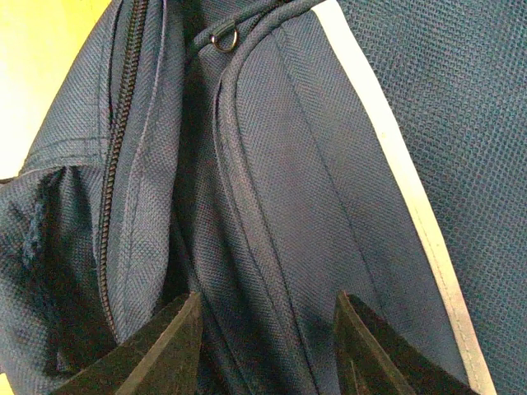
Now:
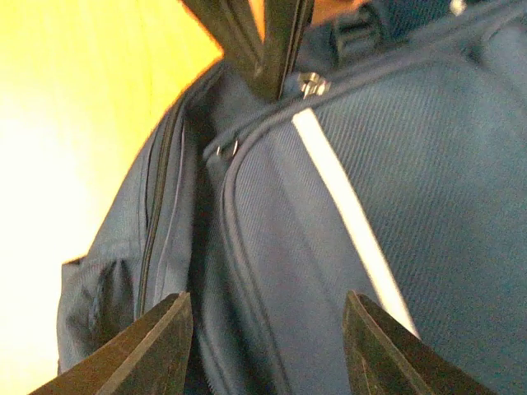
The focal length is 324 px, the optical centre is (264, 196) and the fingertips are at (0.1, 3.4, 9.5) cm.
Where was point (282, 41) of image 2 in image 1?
out of view
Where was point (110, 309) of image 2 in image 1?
[58, 235]
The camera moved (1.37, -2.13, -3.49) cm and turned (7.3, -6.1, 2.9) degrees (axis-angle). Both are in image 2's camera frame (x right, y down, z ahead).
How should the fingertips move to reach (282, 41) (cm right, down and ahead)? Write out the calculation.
Match in image 1: out of view, so can't triangulate
Depth by eye ≈ 14.3 cm
Right of the camera = (x - centre x) × depth / focal length = (282 - 264) × 14.3 / 324 = 0.8 cm
Down from the camera = (y - centre y) × depth / focal length = (41 - 196) × 14.3 / 324 = -6.8 cm
From the fingertips = (right, down, depth) - fingertips = (0.8, -6.8, 14.3) - (0.1, 3.4, 9.5) = (0.7, -10.2, 4.8) cm
Between the fingers? no
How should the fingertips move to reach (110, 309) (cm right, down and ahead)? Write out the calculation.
Match in image 1: (58, 235)
Lens distortion: small
Corrected for the turn = (58, 235) rotated by (-7.3, 6.1, -2.9) degrees = (102, 283)
Shift in y = 283 - 309 = -26 px
Pixels from centre = 283 - 196 = 87 px
Depth = (focal length × move down - pixels from centre × move ahead) / shift = (324 × (-2.13) - 87 × (-3.49)) / (-26) = (-690.12 - (-303.63)) / (-26) = -386.49 / (-26) = 14.9 cm
Right of the camera = (x - centre x) × depth / focal length = (110 - 264) × 14.9 / 324 = -7.1 cm
Down from the camera = (y - centre y) × depth / focal length = (309 - 196) × 14.9 / 324 = 5.2 cm
From the fingertips = (right, down, depth) - fingertips = (-7.1, 5.2, 14.9) - (0.1, 3.4, 9.5) = (-7.2, 1.8, 5.4) cm
Between the fingers? no
